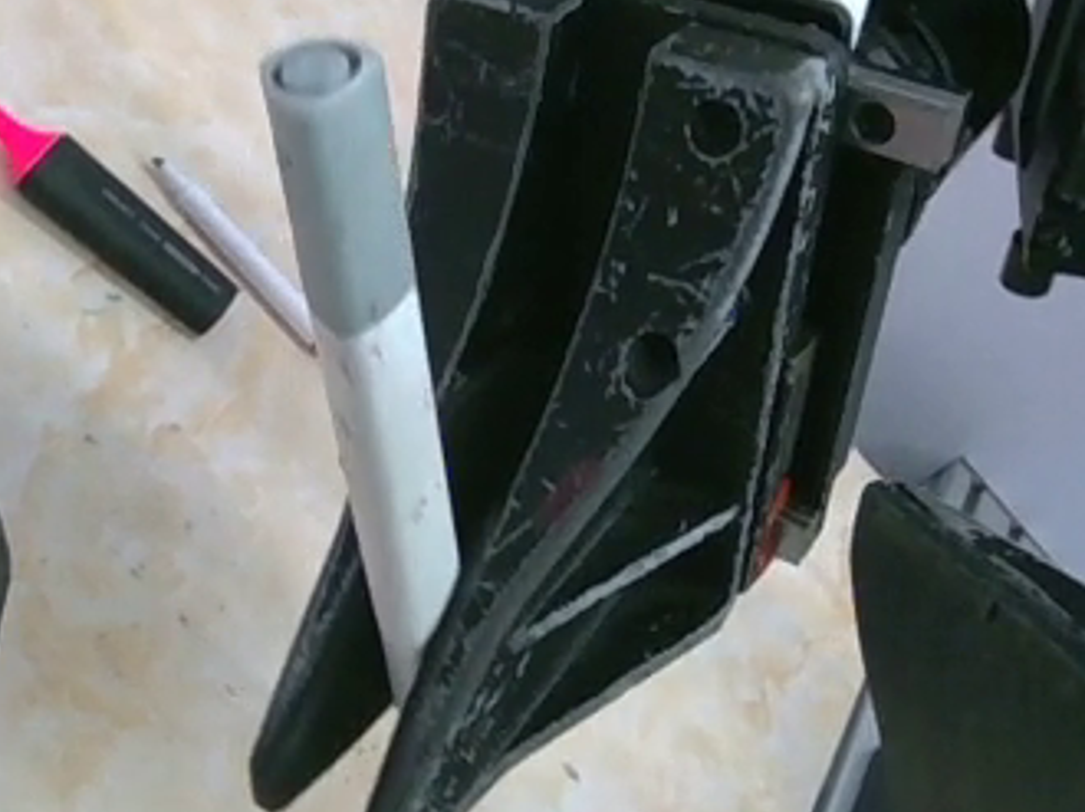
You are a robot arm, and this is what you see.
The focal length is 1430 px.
the fat blue-capped white marker span across ... 1.2 centimetres
the fat blue-capped white marker camera range ... 13.7 centimetres
